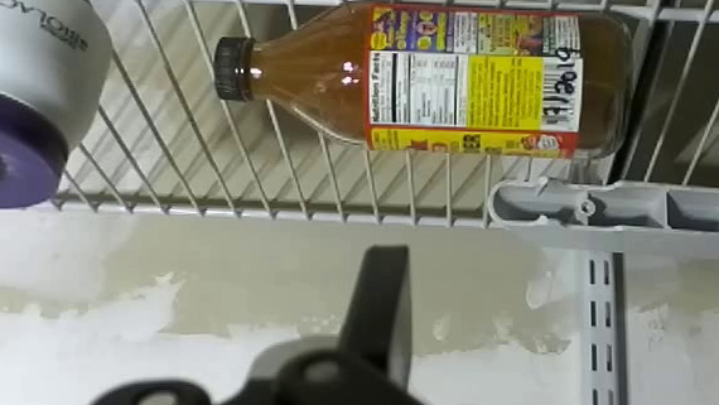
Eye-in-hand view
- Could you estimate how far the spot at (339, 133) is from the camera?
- 43.9 centimetres
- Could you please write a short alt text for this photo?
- A bottle of amber-brown liquid and a white container sit on a wire shelf above a dark gripper.
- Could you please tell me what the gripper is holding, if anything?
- Nothing visible
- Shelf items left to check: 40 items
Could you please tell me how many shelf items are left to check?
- 40 items
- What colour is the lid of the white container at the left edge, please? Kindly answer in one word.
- Purple
